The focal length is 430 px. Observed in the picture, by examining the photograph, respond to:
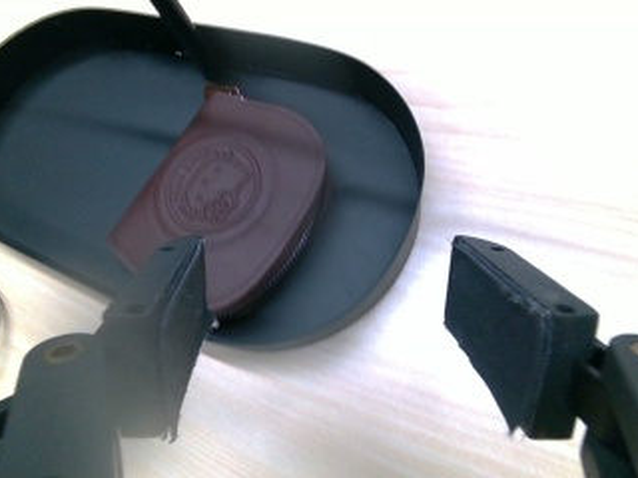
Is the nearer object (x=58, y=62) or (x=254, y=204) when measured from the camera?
(x=254, y=204)

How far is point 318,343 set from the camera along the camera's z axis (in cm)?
19.7

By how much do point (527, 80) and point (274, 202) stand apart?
0.140 meters

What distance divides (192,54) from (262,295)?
0.486 feet

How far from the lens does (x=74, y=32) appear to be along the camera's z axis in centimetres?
27.9

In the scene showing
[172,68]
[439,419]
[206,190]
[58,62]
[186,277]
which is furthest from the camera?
[58,62]

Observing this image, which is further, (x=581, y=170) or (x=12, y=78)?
(x=12, y=78)

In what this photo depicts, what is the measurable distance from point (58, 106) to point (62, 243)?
10.3 cm

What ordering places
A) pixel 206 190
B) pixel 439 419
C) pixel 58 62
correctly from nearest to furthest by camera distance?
pixel 439 419
pixel 206 190
pixel 58 62

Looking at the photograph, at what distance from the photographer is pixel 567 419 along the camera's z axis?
0.077m

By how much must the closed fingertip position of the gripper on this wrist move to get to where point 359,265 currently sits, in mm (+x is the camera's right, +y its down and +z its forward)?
(18, 6, 90)

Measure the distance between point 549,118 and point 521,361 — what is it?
17.0cm

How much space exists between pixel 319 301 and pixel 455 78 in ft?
0.442

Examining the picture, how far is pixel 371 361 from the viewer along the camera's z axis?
7.47 inches

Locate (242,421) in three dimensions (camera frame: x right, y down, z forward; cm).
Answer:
(-3.5, 8.2, 19.1)

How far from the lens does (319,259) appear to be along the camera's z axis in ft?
0.681

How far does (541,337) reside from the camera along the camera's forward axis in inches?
2.87

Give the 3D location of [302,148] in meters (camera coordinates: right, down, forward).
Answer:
(-0.008, -0.041, 0.198)

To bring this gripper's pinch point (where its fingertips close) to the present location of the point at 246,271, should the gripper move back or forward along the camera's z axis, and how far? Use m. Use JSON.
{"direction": "forward", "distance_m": 0.070}

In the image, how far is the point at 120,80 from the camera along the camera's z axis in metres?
0.274

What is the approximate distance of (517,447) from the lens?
17.0 centimetres

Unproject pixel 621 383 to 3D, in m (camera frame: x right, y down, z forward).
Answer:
(0.042, 0.020, 0.063)

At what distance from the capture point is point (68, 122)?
0.891 ft

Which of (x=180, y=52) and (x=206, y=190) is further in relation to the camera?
(x=180, y=52)

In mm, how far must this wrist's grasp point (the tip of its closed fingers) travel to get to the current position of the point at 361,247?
95

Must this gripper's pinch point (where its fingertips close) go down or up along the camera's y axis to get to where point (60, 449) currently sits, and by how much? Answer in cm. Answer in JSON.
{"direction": "down", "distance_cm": 1.7}

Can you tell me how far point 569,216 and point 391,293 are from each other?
83 mm
